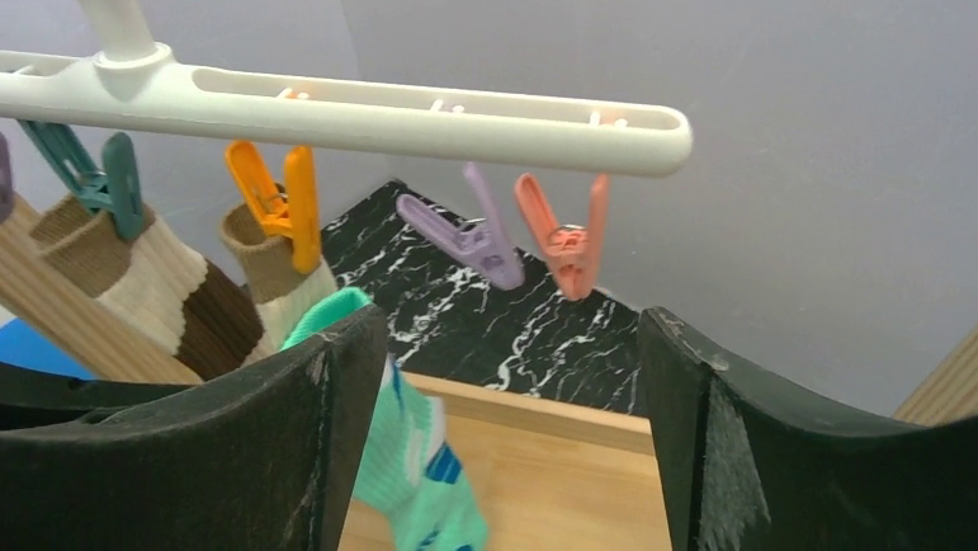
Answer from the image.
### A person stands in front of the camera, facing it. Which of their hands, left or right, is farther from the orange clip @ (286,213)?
Left

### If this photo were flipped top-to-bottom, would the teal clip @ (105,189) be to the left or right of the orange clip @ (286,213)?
Left

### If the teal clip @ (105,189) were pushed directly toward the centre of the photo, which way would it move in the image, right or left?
Right

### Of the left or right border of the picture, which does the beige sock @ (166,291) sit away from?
Right

